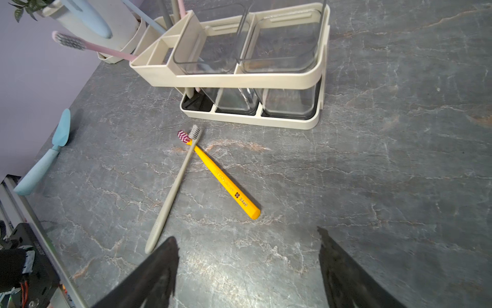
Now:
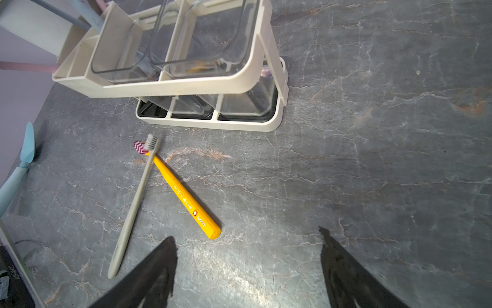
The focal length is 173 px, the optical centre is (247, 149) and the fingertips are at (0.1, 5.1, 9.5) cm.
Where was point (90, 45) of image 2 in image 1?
[167, 42]
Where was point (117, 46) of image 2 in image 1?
[189, 45]
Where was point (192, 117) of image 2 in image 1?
[236, 113]
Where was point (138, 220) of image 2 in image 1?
[177, 201]
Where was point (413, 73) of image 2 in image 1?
[434, 90]
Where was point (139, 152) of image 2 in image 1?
[181, 141]
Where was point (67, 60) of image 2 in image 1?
[146, 52]
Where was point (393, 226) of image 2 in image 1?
[421, 212]
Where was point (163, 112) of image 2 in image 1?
[206, 107]
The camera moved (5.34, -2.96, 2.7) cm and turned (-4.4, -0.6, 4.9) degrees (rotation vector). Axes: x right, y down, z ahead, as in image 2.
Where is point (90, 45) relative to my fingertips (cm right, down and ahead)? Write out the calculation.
Same point in image 1: (167, 42)
Lens distortion: small
Corrected for the turn = (167, 42) rotated by (4.4, 0.6, -4.9) degrees = (155, 31)
Shift in x = 155 − 90 = 65 px
Pixels from centre = 155 − 247 = -92 px
Depth = (focal length × move right − pixels from centre × move ahead) ÷ shift = (173 × 5.34 − (-92) × 2.7) ÷ 65 = (923.82 − (-248.4)) ÷ 65 = 1172.22 ÷ 65 = 18.0 cm
Right of the camera ≈ -16.4 cm
Down from the camera ≈ -10.2 cm
From the fingertips = (right, down, depth) − fingertips = (-16.4, -10.2, 18.0) − (0.1, 5.1, 9.5) = (-16.5, -15.3, 8.5) cm
If I closed now, would that point be between the fingertips? no
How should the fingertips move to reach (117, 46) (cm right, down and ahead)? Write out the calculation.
Same point in image 1: (189, 45)
Lens distortion: small
Corrected for the turn = (189, 45) rotated by (4.4, 0.6, -4.9) degrees = (179, 32)
Shift in x = 179 − 117 = 62 px
Pixels from centre = 179 − 247 = -68 px
Depth = (focal length × move right − pixels from centre × move ahead) ÷ shift = (173 × 5.34 − (-68) × 2.7) ÷ 62 = (923.82 − (-183.6)) ÷ 62 = 1107.42 ÷ 62 = 17.9 cm
Right of the camera ≈ -13.5 cm
Down from the camera ≈ -10.0 cm
From the fingertips = (right, down, depth) − fingertips = (-13.5, -10.0, 17.9) − (0.1, 5.1, 9.5) = (-13.6, -15.1, 8.4) cm
If I closed now, would that point be between the fingertips? no
